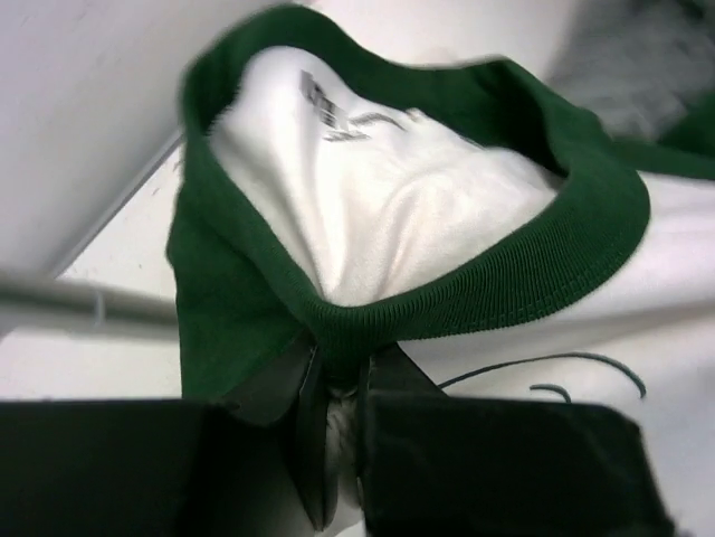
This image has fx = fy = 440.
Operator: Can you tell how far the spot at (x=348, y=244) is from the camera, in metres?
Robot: 0.146
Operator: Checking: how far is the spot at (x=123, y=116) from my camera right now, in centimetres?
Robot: 48.0
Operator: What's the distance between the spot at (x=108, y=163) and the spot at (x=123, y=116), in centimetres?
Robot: 6.1
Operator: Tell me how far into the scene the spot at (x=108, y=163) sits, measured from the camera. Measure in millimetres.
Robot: 507
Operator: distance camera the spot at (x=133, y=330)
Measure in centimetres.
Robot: 19.2
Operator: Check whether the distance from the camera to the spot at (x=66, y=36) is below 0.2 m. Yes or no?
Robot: No.
